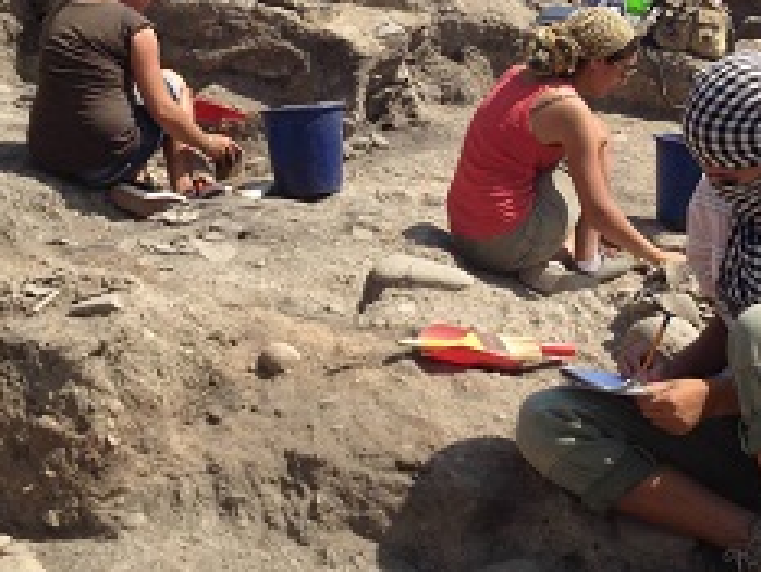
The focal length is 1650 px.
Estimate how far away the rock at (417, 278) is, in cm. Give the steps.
Endpoints: (359, 300), (475, 279)
Actual size ≈ 33.7 cm
Size in the image = sqrt((475 - 359)^2 + (300 - 279)^2) = 118 px
Depth = focal length * actual size / size in the image = 1650 * 33.7 / 118 = 471.2 cm
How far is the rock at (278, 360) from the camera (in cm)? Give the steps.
Endpoints: (255, 360), (301, 360)
Actual size ≈ 11.2 cm
Size in the image = 301 - 255 = 46 px
Depth = focal length * actual size / size in the image = 1650 * 11.2 / 46 = 401.7 cm
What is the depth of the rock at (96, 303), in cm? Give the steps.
Endpoints: (69, 309), (124, 302)
Actual size ≈ 13.4 cm
Size in the image = sqrt((124 - 69)^2 + (309 - 302)^2) = 55 px
Depth = focal length * actual size / size in the image = 1650 * 13.4 / 55 = 402.0 cm
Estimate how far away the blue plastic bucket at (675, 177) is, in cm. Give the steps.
Endpoints: (678, 132), (679, 233)
Actual size ≈ 37.0 cm
Size in the image = sqrt((679 - 678)^2 + (233 - 132)^2) = 101 px
Depth = focal length * actual size / size in the image = 1650 * 37.0 / 101 = 604.5 cm
